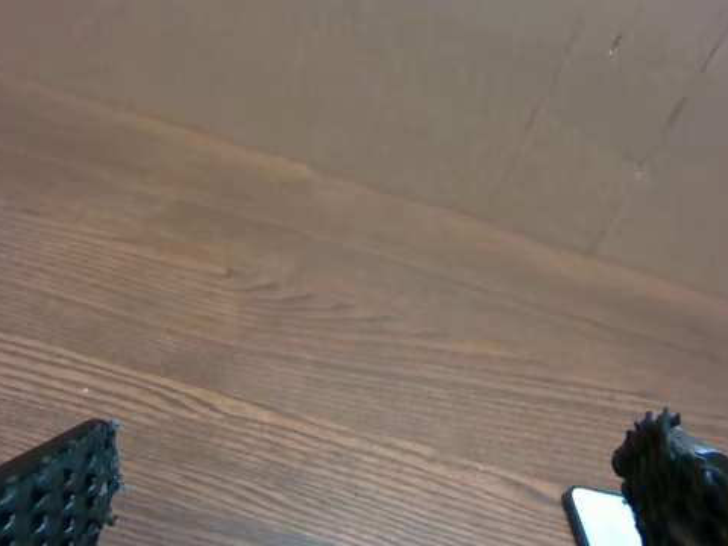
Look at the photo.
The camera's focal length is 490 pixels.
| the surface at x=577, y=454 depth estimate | 331 mm |
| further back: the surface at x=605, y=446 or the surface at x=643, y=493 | the surface at x=605, y=446 |
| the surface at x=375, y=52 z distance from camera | 531 mm |
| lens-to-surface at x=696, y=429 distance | 394 mm |
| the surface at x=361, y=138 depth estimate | 580 mm |
